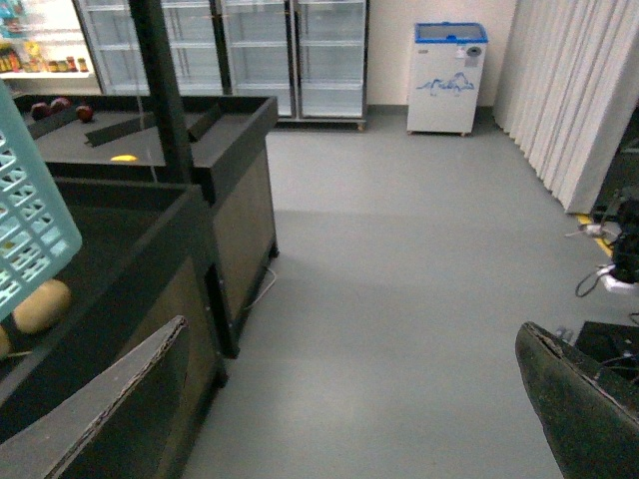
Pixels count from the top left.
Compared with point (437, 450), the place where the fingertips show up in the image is higher.
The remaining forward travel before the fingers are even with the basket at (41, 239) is 22.5 centimeters.
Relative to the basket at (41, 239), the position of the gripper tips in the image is lower.
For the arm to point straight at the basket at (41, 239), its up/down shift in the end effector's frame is 10.0 centimeters down.
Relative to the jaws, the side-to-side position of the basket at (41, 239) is 25.3 centimeters to the left.
